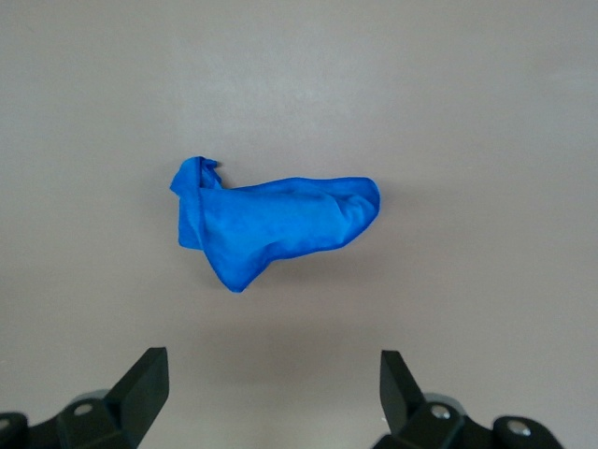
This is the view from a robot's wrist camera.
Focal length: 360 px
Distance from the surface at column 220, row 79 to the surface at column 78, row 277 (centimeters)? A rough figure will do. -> 32cm
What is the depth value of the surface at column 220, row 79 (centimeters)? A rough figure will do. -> 43cm
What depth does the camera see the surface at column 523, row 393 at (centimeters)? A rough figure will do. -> 54cm
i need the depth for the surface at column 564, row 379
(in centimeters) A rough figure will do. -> 53cm
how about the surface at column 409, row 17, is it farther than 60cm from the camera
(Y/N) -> N
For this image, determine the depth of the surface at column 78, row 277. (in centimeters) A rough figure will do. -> 48cm
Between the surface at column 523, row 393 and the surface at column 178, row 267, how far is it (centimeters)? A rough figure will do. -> 54cm
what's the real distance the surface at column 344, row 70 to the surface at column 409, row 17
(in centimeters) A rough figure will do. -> 10cm
